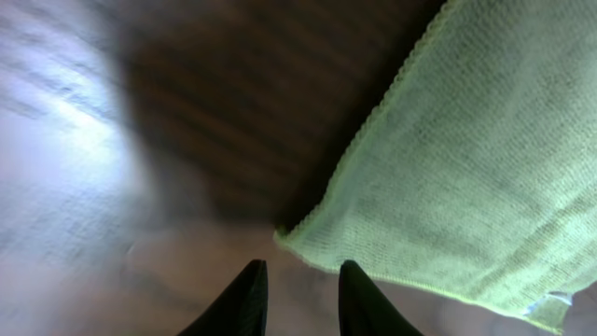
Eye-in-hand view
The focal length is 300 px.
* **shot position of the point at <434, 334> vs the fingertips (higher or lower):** lower
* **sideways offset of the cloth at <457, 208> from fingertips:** right 7.7 cm
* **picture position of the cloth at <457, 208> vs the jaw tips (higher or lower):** higher
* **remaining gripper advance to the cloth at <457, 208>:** 5.3 cm
